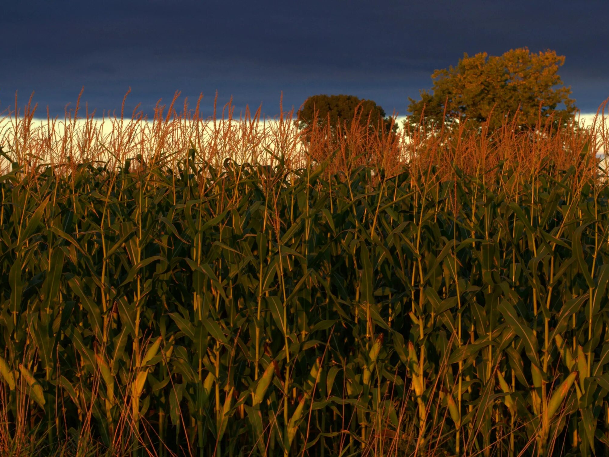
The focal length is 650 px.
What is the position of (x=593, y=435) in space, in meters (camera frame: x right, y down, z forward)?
(1.65, 1.19, 3.59)

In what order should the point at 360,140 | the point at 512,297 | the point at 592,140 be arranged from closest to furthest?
1. the point at 512,297
2. the point at 592,140
3. the point at 360,140

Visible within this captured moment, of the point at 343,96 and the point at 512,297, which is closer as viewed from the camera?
the point at 512,297

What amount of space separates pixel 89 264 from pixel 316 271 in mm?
1327

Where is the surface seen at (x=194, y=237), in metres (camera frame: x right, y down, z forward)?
(-0.63, 0.05, 3.79)

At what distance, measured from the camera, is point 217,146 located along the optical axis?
4666mm

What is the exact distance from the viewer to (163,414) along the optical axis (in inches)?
161

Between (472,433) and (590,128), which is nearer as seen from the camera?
(472,433)

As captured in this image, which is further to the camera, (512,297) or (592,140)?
(592,140)

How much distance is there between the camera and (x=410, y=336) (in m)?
3.78

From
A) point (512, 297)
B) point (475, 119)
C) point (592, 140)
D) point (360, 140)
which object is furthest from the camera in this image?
point (475, 119)

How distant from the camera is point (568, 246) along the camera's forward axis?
3492mm

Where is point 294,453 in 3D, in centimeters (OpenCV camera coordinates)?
(-6, 136, 395)

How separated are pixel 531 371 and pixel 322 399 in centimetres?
124

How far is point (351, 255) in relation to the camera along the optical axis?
4037 mm

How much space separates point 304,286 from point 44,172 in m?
3.23

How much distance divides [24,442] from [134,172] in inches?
96.8

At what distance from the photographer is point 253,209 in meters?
3.92

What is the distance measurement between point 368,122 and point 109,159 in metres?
3.23

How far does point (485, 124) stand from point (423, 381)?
3943 millimetres

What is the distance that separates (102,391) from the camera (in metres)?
4.05

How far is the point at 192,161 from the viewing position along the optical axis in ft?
16.9

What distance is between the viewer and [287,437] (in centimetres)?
376
